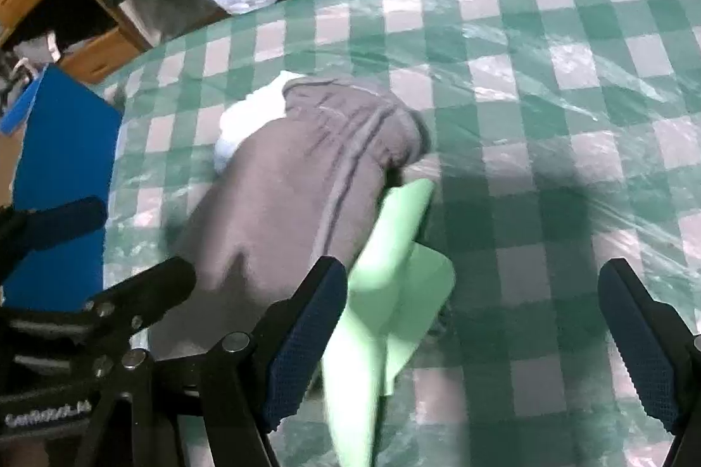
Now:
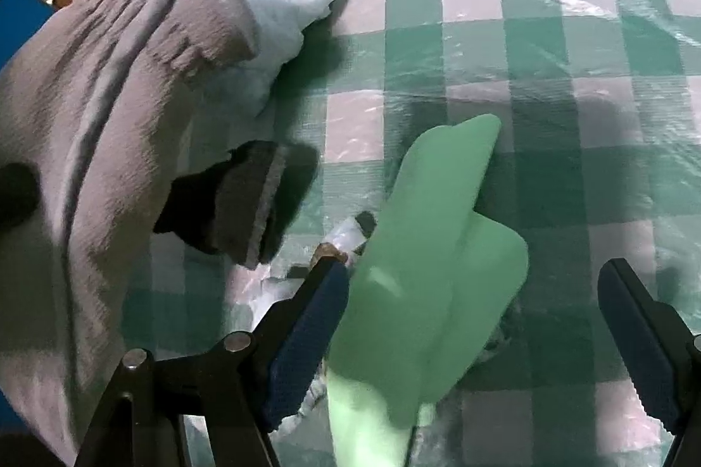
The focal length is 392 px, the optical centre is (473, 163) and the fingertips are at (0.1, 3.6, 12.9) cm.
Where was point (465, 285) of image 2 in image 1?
[408, 291]
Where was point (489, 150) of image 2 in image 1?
[425, 202]
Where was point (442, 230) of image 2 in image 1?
[391, 253]
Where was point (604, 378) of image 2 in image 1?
[516, 357]
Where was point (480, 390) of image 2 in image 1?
[429, 367]
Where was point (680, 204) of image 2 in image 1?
[567, 230]
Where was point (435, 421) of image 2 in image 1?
[395, 391]
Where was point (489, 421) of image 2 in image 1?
[437, 390]
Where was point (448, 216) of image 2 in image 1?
[394, 244]
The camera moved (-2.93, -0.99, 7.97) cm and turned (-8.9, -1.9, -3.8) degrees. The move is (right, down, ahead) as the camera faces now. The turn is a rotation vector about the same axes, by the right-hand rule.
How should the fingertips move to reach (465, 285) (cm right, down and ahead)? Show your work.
Match in image 1: (408, 291)
Lens distortion: small
Corrected for the turn = (408, 291) rotated by (8.9, 1.9, 3.8) degrees = (417, 222)
Disparity in y = 222 − 285 = -63 px
Pixels from centre = 222 − 163 = 59 px
Depth = (focal length × move down − pixels from centre × move ahead) ÷ disparity = (392 × (-0.99) − 59 × 7.97) ÷ (-63) = (-388.08 − 470.23) ÷ (-63) = -858.31 ÷ (-63) = 13.6 cm
Right of the camera ≈ -0.3 cm
Down from the camera ≈ 4.4 cm
From the fingertips = (right, down, depth) − fingertips = (-0.3, 4.4, 13.6) − (0.1, 3.6, 12.9) = (-0.4, 0.8, 0.7) cm
Would the fingertips close on that exact spot? yes
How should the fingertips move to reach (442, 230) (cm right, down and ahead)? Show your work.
Match in image 1: (391, 253)
Lens distortion: too large to triangulate
Depth ≈ 13.6 cm
Right of the camera = (x − centre x) × depth ÷ focal length = (442 − 473) × 13.6 ÷ 392 = -1.1 cm
Down from the camera = (y − centre y) × depth ÷ focal length = (230 − 163) × 13.6 ÷ 392 = 2.3 cm
From the fingertips = (right, down, depth) − fingertips = (-1.1, 2.3, 13.6) − (0.1, 3.6, 12.9) = (-1.2, -1.3, 0.7) cm
Would the fingertips close on that exact spot? maybe
